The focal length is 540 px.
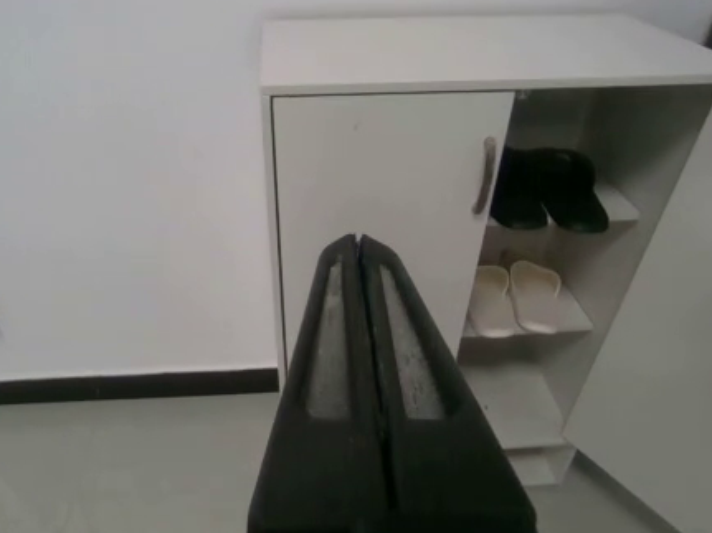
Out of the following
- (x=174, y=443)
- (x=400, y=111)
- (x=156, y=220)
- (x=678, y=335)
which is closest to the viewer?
(x=400, y=111)

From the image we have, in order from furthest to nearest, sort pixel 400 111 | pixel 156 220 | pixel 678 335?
pixel 156 220
pixel 678 335
pixel 400 111

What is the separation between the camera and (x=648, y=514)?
943 millimetres

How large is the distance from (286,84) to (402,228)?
7.64 inches

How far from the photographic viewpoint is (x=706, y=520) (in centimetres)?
73.8

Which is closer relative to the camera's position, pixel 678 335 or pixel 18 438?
pixel 678 335

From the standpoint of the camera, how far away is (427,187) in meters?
0.552

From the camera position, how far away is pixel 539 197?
70.1cm

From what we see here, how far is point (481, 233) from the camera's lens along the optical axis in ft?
1.966

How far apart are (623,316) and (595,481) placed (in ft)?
1.370

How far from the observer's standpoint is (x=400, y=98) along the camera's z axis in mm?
492

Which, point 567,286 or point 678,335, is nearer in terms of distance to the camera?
point 678,335

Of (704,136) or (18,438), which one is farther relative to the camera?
(18,438)

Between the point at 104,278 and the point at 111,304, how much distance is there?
5.6 cm

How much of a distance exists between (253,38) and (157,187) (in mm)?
256

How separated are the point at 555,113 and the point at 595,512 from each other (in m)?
0.662

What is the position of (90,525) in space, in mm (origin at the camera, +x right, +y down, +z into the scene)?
(-436, 425, 843)

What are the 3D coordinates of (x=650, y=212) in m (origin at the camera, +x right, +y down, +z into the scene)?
(0.352, -0.065, 0.681)

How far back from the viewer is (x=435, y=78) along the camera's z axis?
0.491 meters

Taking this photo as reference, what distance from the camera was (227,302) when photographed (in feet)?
3.048

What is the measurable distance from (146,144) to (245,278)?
27.2 cm

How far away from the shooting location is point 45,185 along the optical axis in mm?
752

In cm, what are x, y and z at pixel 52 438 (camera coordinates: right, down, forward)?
(-56.3, 31.8, 94.9)
